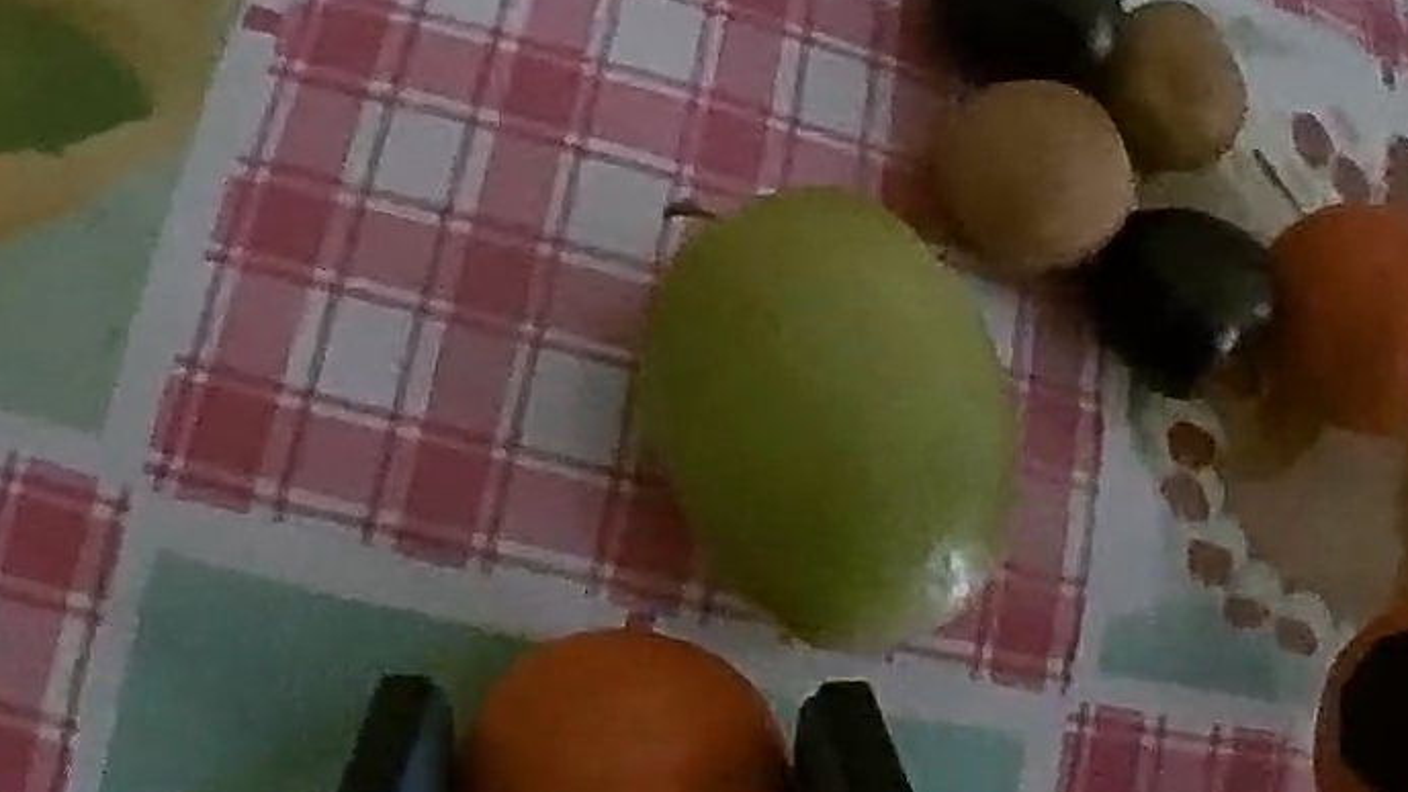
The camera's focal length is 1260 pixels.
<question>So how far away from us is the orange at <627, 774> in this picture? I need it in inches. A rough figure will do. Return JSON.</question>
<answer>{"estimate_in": 4}</answer>
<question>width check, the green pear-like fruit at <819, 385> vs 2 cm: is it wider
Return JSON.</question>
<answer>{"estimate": true}</answer>
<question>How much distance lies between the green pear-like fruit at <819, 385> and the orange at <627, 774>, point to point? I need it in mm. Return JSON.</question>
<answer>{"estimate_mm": 43}</answer>
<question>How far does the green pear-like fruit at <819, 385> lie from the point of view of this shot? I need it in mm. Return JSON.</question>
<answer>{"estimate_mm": 126}</answer>
